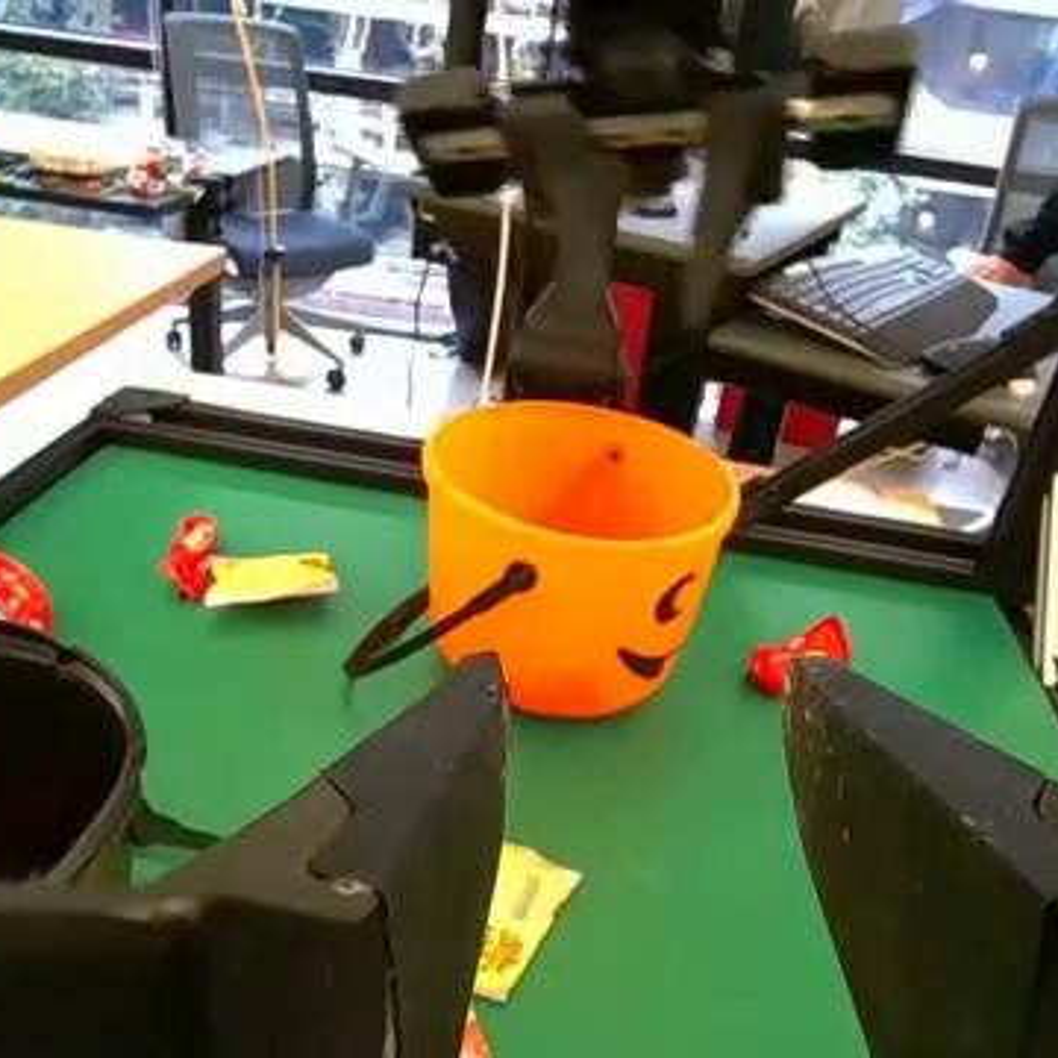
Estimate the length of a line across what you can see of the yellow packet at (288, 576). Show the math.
Actual span ~ 7.4 cm
Opposite edges: (214, 583), (334, 572)
Span in pixels = sqrt((334 - 214)**2 + (583 - 572)**2) = 121 px
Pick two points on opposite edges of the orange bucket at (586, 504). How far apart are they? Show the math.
Actual span ~ 15.4 cm
Opposite edges: (431, 504), (699, 609)
Span in pixels = sqrt((699 - 431)**2 + (609 - 504)**2) = 288 px
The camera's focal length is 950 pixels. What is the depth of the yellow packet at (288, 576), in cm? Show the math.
Depth = focal length * actual span / span in pixels = 950 * 7.4 / 121 = 58.1 cm
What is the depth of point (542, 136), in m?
0.332
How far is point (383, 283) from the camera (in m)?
3.426
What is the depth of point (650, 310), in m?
1.033
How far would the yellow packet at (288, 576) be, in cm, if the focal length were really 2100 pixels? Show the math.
Depth = focal length * actual span / span in pixels = 2100 * 7.4 / 121 = 128.4 cm
